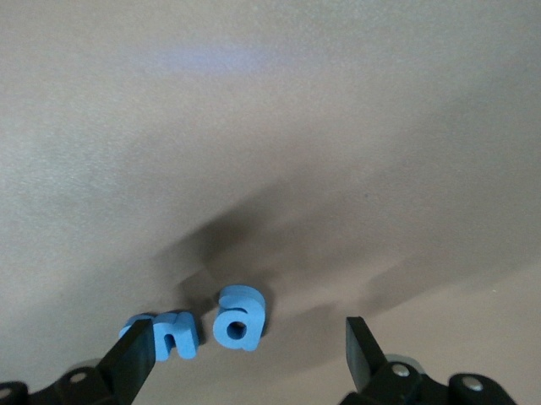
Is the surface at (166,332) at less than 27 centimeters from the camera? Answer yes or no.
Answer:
Yes
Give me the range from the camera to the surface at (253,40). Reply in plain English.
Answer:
Roughly 12.1 centimeters from the viewpoint.
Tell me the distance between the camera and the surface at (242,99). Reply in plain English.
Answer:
Estimated at 12.9 centimeters.
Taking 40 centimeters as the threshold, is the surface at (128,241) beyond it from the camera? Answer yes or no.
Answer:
No
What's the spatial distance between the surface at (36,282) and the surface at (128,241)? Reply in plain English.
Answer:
~5.3 centimeters
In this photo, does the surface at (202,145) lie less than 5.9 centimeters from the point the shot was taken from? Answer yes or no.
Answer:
No
